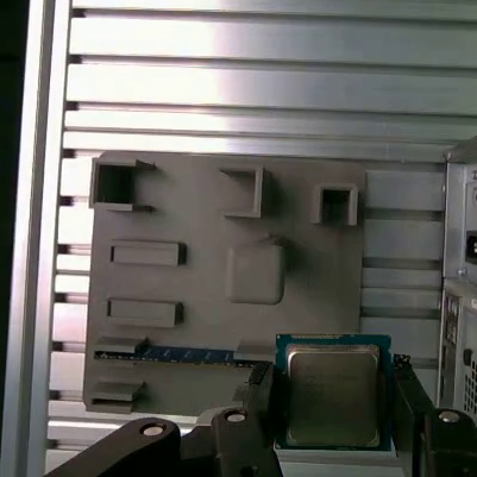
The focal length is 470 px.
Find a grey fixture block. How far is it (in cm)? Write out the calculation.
Location: (169, 253)
Edges: (111, 252), (185, 254)
Apparent size = √((185 - 111)² + (254 - 252)²) = 74 px
Actual size ≈ 5.9 cm
Distance = focal length × actual size / apparent size = 470 × 5.9 / 74 = 37.5 cm
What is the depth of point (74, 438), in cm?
38.1
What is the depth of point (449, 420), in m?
0.107
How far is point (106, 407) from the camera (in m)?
0.352
